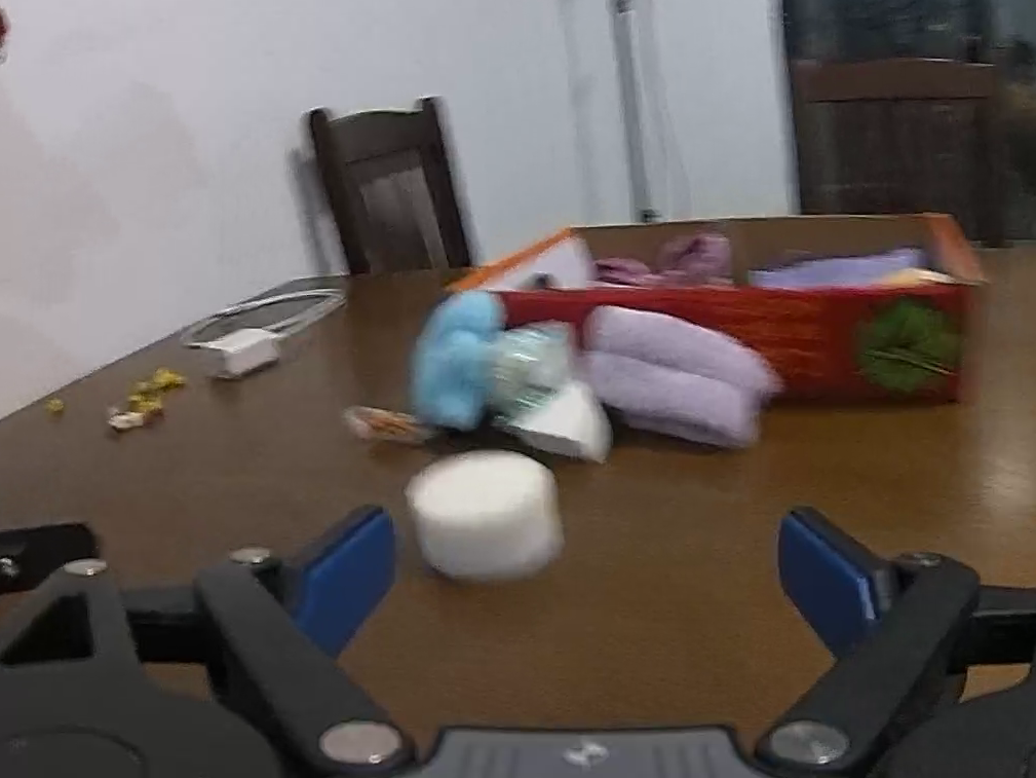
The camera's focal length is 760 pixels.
<question>in the frame, does the light blue plush sit left or right of the red cardboard box at (880, 341)?</question>
<answer>left</answer>
<question>Measured against the light blue plush, does the lilac fluffy towel at (668, 402) sit left or right in the frame?</question>
<answer>right</answer>
<question>Moving the white sponge puck toward the light blue plush: up or down, as seen in the picture?</question>
<answer>up</answer>
<question>Is the lilac fluffy towel at (668, 402) too wide to fit between the fingers when they open to 20 mm? Write 1 for yes and 0 for no.</question>
<answer>1</answer>
<question>Does the white sponge puck come in narrower than 32 mm? Write 1 for yes and 0 for no.</question>
<answer>0</answer>
<question>Which way across the photo must the white sponge puck be dragged so that it reaches the red cardboard box at (880, 341)? Answer right or left.</question>
<answer>right</answer>
<question>The red cardboard box at (880, 341) doesn't move. Which direction in the frame, up or down, does the white sponge puck have to travel to reach it?</question>
<answer>up</answer>
